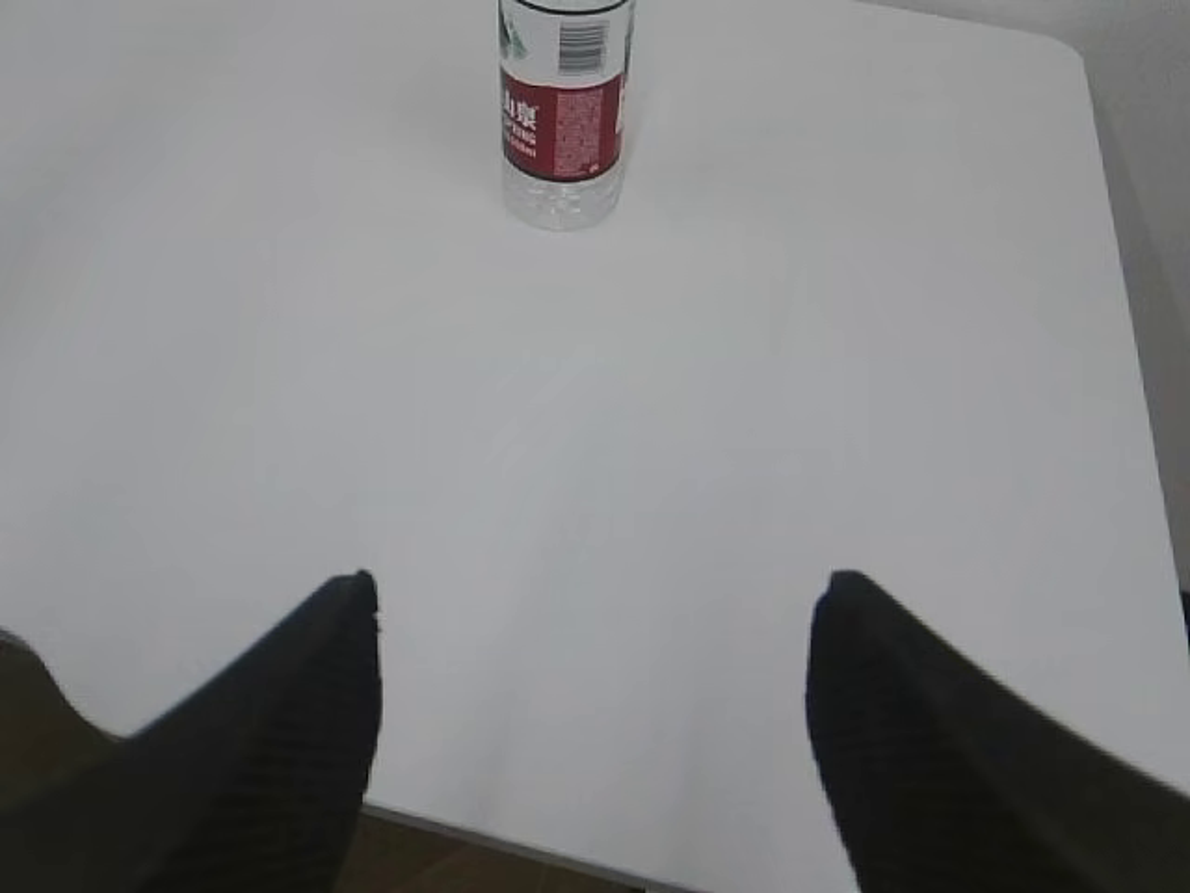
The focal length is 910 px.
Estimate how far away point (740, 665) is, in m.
0.35
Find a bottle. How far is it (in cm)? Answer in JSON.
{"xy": [564, 47], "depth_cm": 40.2}
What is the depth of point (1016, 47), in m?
0.63
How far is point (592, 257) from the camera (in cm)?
47.9
